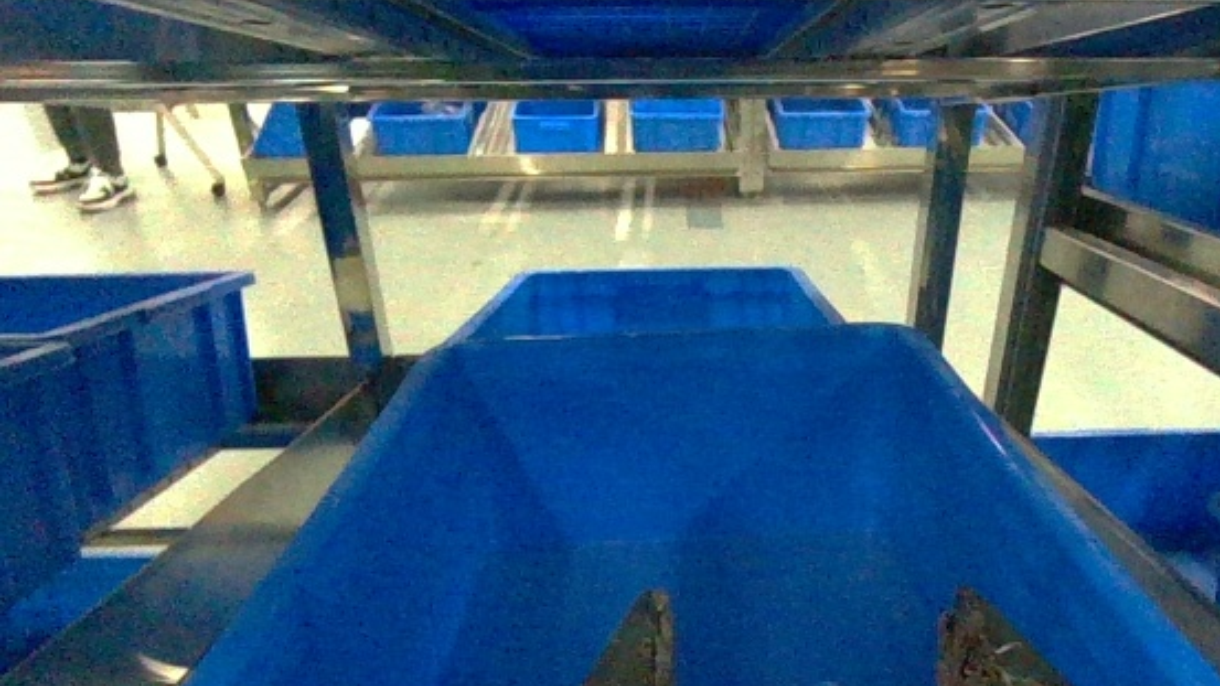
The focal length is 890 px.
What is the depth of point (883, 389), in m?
0.620
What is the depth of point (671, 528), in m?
0.666
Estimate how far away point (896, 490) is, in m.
0.623
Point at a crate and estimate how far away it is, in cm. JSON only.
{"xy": [570, 301], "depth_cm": 106.4}
